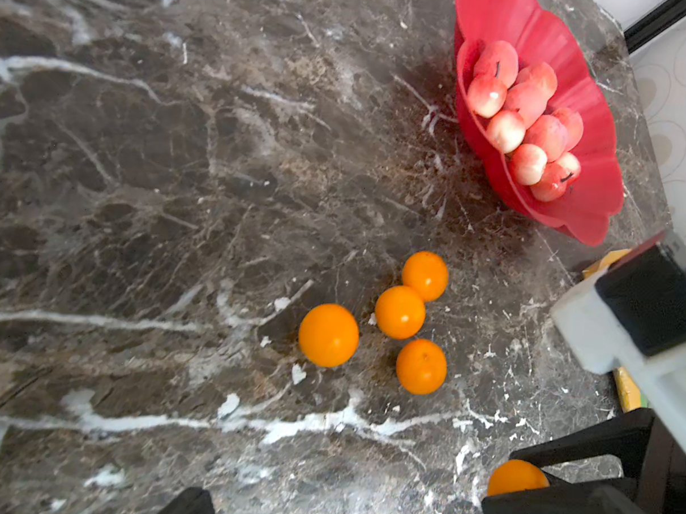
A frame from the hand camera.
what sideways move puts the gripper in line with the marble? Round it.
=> 12 centimeters to the left
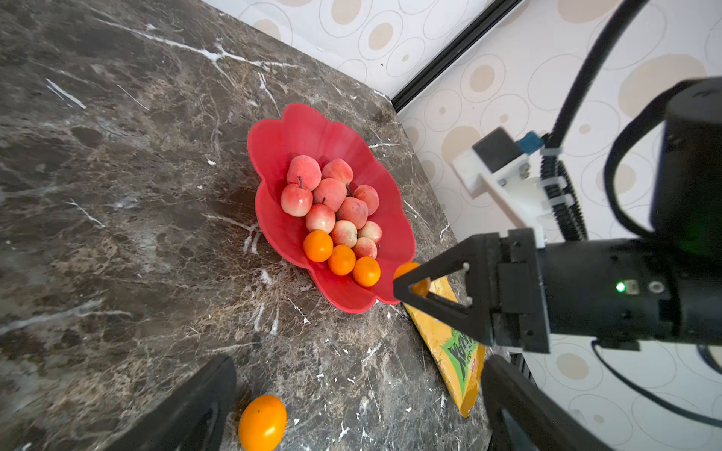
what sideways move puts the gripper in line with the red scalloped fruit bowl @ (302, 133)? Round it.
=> 7 centimeters to the left
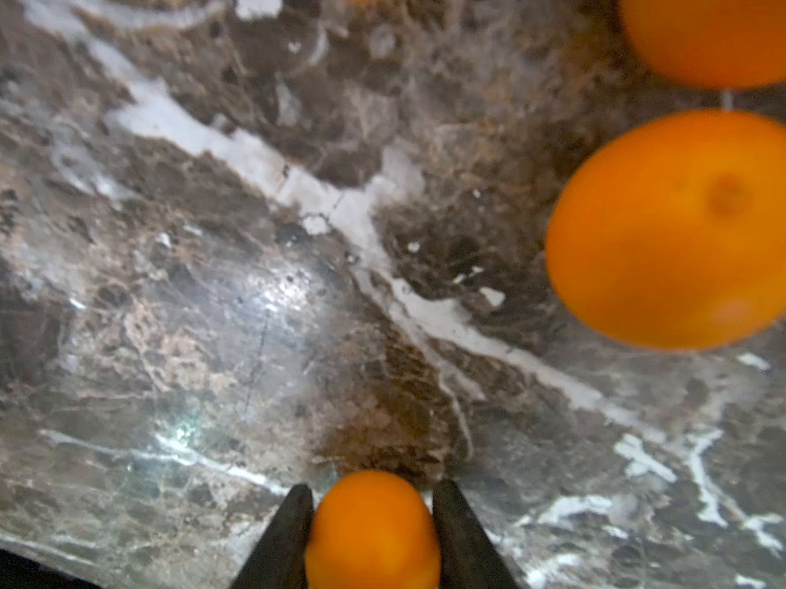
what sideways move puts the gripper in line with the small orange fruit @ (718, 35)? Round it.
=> 4 centimeters to the right
